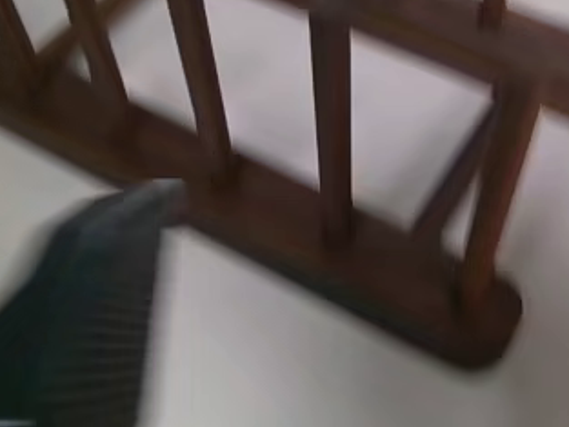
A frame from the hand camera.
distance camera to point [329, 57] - 14cm
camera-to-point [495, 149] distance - 13cm
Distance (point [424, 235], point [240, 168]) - 6cm
